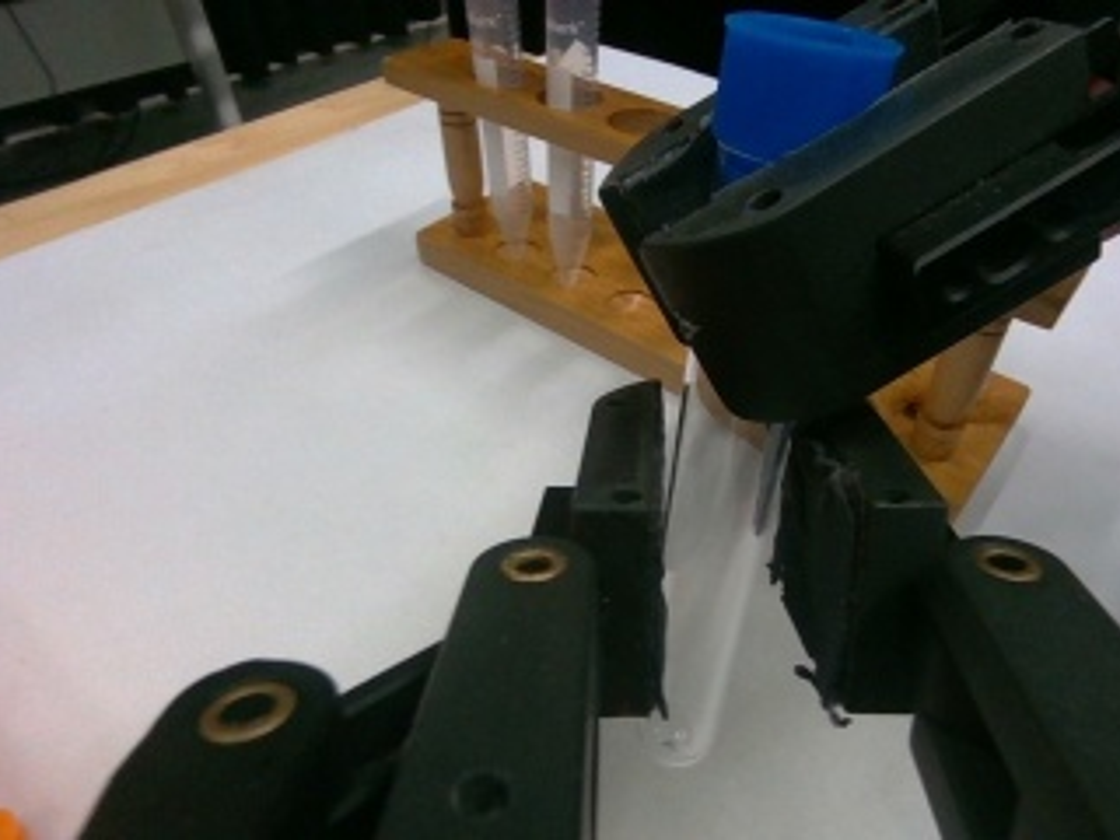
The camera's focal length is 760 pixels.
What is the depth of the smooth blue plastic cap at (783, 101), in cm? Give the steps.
Real span ~ 1.4 cm
Edges: (720, 93), (862, 111)
Apparent span = sqrt((862 - 720)**2 + (111 - 93)**2) = 143 px
Distance = focal length * real span / apparent span = 760 * 1.4 / 143 = 7.4 cm
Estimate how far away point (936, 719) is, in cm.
7.2
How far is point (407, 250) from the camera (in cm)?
33.8
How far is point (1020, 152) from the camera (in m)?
0.068
